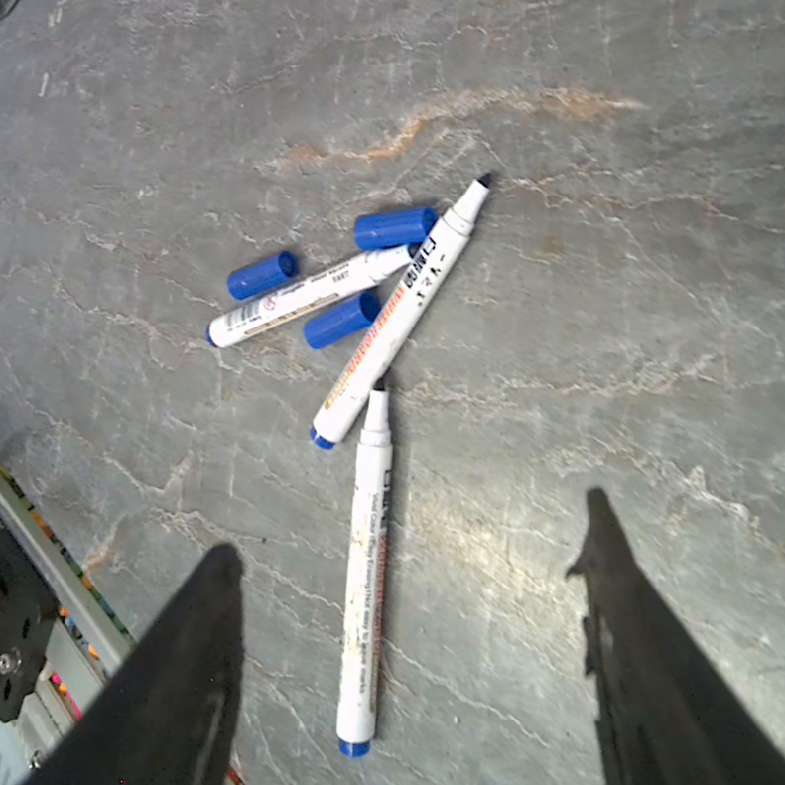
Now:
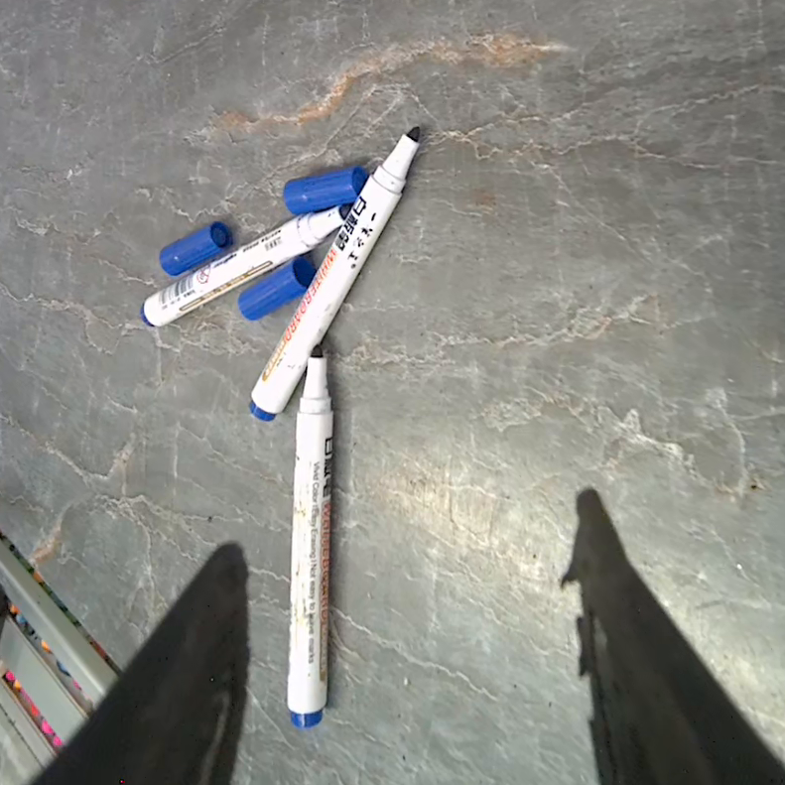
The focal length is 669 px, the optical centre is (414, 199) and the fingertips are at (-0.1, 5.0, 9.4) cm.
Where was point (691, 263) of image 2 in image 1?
[762, 326]
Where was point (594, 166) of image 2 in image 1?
[665, 223]
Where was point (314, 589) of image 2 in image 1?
[367, 620]
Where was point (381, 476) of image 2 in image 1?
[439, 512]
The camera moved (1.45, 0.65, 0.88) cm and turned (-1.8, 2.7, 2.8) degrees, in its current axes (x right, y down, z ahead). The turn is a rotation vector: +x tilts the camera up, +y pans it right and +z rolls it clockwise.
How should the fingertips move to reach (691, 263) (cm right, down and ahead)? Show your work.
Match in image 1: (762, 326)
Lens distortion: small
Corrected for the turn = (762, 326) rotated by (1.8, -2.7, -2.8) degrees = (726, 286)
Parallax in x = 726 - 691 = 35 px
Pixels from centre = 726 - 414 = 312 px
Depth = (focal length × move right - pixels from centre × move ahead) / parallax = (669 × 1.45 - 312 × 0.88) / 35 = (970.05 - 274.56) / 35 = 695.49 / 35 = 19.9 cm
Right of the camera = (x - centre x) × depth / focal length = (691 - 414) × 19.9 / 669 = 8.2 cm
Down from the camera = (y - centre y) × depth / focal length = (263 - 199) × 19.9 / 669 = 1.9 cm
Offset = (right, down, depth) - fingertips = (8.2, 1.9, 19.9) - (-0.1, 5.0, 9.4) = (8.3, -3.1, 10.5) cm
Between the fingers? no
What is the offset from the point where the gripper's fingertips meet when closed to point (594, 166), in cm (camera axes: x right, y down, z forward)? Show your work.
Match in image 1: (665, 223)
Lens distortion: small
Corrected for the turn = (665, 223) rotated by (1.8, -2.7, -2.8) degrees = (630, 190)
Parallax in x = 630 - 594 = 36 px
Pixels from centre = 630 - 414 = 216 px
Depth = (focal length × move right - pixels from centre × move ahead) / parallax = (669 × 1.45 - 216 × 0.88) / 36 = (970.05 - 190.08) / 36 = 779.97 / 36 = 21.7 cm
Right of the camera = (x - centre x) × depth / focal length = (594 - 414) × 21.7 / 669 = 5.8 cm
Down from the camera = (y - centre y) × depth / focal length = (166 - 199) × 21.7 / 669 = -1.1 cm
Offset = (right, down, depth) - fingertips = (5.8, -1.1, 21.7) - (-0.1, 5.0, 9.4) = (5.9, -6.1, 12.3) cm
Between the fingers? no
